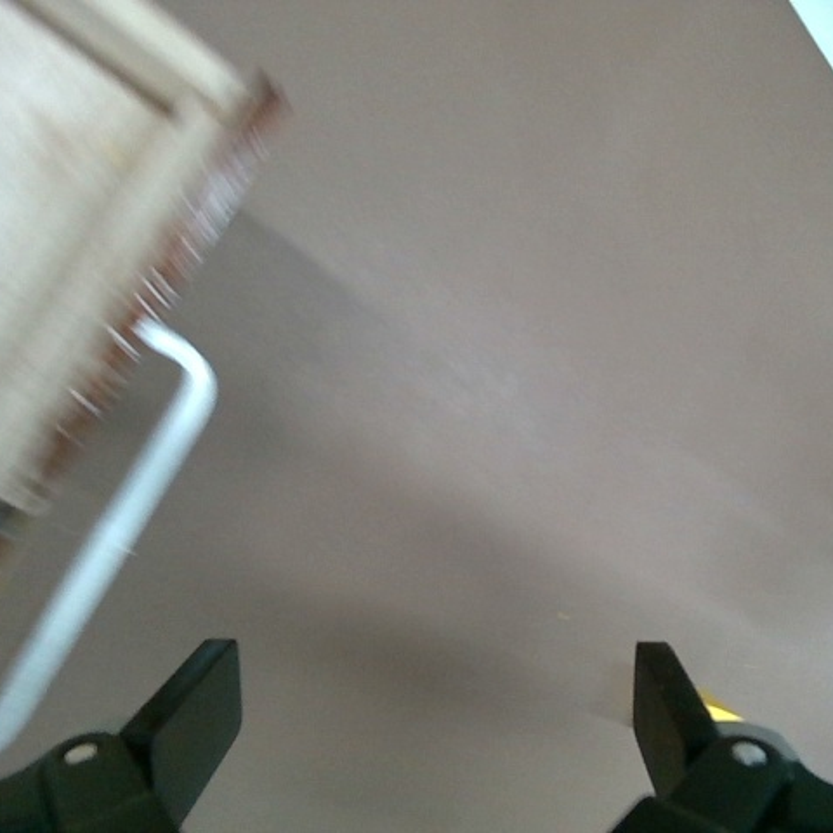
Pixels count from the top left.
Along the tool's pointing axis, how far past the tip is the handle @ column 120, row 524, in centimetres? Tell me briefly.
Still 20.8 cm.

Which way should I jog the tool to line it up with the handle @ column 120, row 524, left or right? Tell me briefly.
The answer is left.

